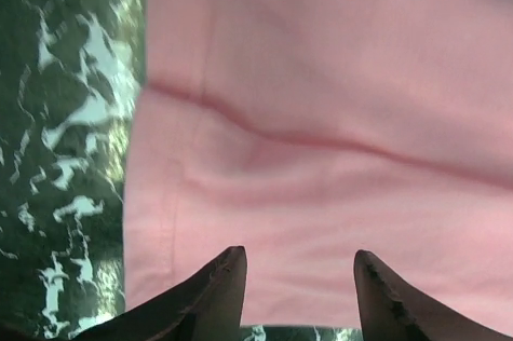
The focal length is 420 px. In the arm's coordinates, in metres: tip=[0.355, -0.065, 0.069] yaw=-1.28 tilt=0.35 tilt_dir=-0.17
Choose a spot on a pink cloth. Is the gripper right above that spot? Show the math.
Pink cloth: pixel (345, 99)
Spot straight below the gripper: (281, 179)
Error right in the picture ≈ 0.028 m
Error up in the picture ≈ 0.039 m
Picture right, in the arm's axes = (cos(yaw), sin(yaw)) = (cos(-1.28), sin(-1.28)) = (0.287, -0.958)
Picture up, in the arm's axes = (-sin(yaw), cos(yaw)) = (0.958, 0.287)
Move = error right × picture right + error up × picture up = 0.028 × (0.287, -0.958) + 0.039 × (0.958, 0.287) = (0.045, -0.016) m
Target = tip + move = (0.355, -0.065) + (0.045, -0.016) = (0.400, -0.081) m
Distance to move = √(0.045² + (-0.016)²) = 0.048 m
Lined up (within 0.02 m)? 0.048 ≥ 0.02, so no
